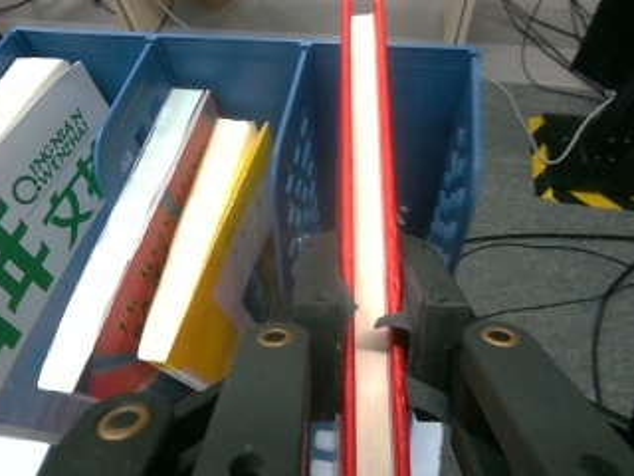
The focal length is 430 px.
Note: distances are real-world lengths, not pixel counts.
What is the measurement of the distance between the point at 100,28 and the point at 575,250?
6.271ft

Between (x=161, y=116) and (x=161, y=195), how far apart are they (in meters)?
0.054

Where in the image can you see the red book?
(367, 149)

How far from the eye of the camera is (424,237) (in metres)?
0.343

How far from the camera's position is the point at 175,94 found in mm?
245

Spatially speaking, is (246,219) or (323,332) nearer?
(323,332)

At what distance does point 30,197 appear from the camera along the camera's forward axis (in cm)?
22.9

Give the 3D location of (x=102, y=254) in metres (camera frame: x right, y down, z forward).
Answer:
(-0.096, 0.008, 0.194)

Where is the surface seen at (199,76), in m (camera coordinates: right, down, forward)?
(-0.066, -0.090, 0.240)

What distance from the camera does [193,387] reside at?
24.6cm

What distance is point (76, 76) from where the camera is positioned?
0.237 m

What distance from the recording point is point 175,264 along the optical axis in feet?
0.695

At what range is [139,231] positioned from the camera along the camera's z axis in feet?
0.657

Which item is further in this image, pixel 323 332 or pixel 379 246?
pixel 379 246

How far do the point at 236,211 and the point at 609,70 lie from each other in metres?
1.409

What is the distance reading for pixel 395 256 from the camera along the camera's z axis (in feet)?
0.320

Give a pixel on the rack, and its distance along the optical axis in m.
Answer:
(232, 54), 0.226 m

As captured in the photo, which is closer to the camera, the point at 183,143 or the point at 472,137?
the point at 472,137

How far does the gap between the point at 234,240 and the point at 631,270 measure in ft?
3.988
